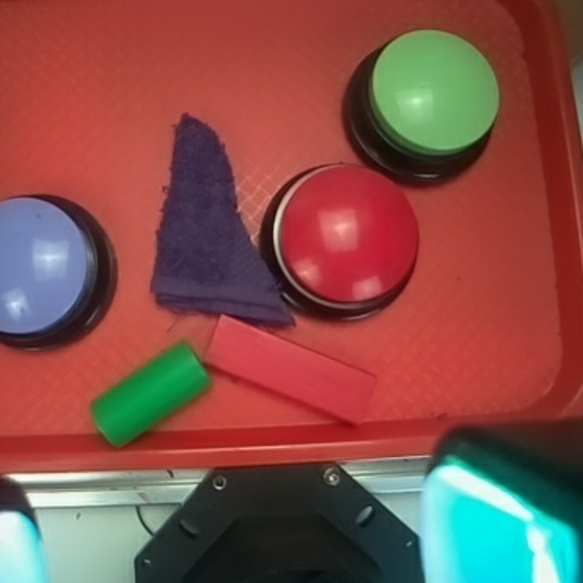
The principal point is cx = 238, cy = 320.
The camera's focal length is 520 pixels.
### With axes x right, y down, z forward, give the vector in millimeters that goes from the camera to the dark green cylinder.
-46, 38, 269

